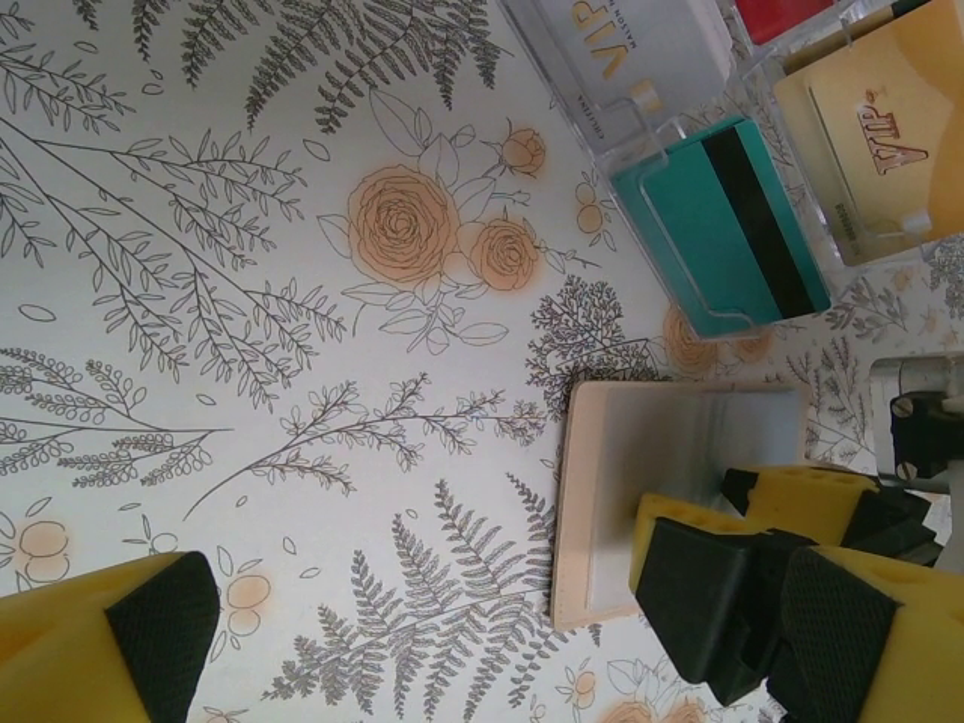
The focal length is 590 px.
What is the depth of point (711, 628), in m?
0.194
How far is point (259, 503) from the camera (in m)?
0.185
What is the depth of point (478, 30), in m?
0.207
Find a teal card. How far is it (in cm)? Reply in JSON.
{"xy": [723, 226], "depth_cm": 22.6}
